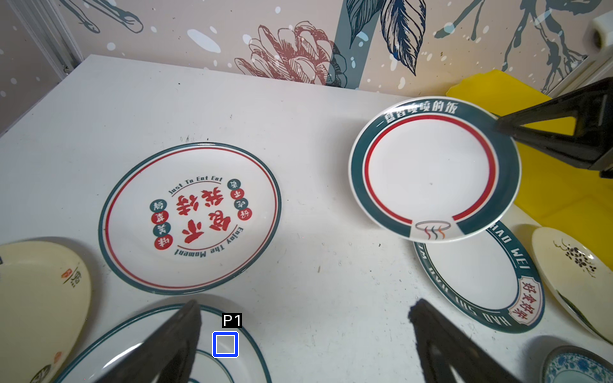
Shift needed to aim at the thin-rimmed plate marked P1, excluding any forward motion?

Left 3 in, then down 5 in.

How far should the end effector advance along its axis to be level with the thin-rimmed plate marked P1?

2 in.

